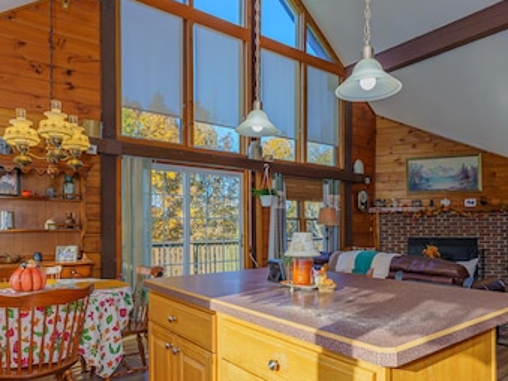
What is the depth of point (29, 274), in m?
2.463
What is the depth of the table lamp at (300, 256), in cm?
182.7
